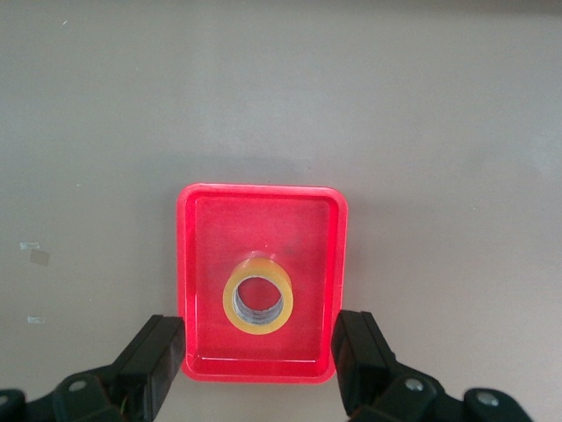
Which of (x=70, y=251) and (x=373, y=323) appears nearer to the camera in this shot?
(x=373, y=323)

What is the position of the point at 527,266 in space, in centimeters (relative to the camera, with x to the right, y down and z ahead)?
(41.8, 9.3, 57.6)

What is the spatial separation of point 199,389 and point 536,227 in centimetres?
64.6

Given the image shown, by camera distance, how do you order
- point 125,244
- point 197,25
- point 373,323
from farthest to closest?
1. point 125,244
2. point 197,25
3. point 373,323

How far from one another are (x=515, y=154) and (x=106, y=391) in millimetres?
635

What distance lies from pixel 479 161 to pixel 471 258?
16.2cm

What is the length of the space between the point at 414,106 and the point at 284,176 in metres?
0.23

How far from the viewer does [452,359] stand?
599 millimetres

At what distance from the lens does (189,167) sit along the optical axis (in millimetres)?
547

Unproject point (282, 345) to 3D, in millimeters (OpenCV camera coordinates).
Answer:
(-2, 234, 594)

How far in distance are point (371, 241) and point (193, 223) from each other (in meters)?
0.29

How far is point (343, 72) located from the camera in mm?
529

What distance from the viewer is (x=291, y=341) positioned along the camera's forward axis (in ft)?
1.95

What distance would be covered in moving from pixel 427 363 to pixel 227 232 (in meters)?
0.42

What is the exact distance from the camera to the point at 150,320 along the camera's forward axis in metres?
0.20

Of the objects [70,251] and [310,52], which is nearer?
[310,52]

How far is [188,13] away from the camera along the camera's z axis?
1.691ft

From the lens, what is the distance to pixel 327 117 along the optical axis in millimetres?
538

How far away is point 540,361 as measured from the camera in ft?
1.97

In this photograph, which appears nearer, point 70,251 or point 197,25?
point 197,25

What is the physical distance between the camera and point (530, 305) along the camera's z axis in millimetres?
586

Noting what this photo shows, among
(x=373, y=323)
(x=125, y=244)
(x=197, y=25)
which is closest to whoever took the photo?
(x=373, y=323)

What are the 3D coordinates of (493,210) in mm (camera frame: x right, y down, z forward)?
(350, -3, 562)
